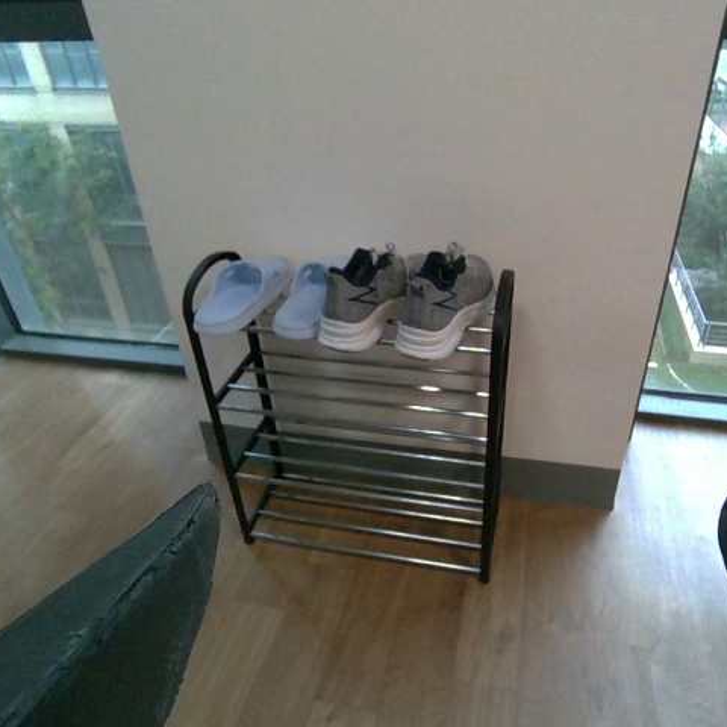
width of the grey sneaker at (449, 291): 11 cm
the grey sneaker at (449, 291) long side: 18 cm
the grey sneaker at (449, 291) range from camera: 85 cm
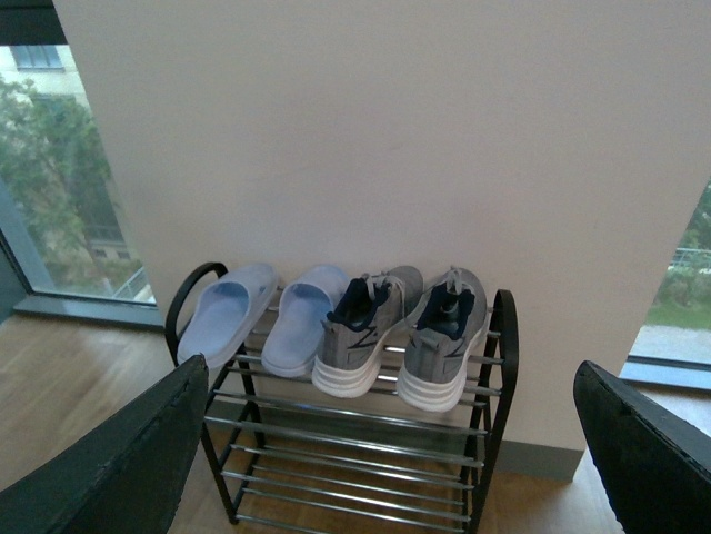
the grey sneaker at (379, 300) range from camera: 54 cm
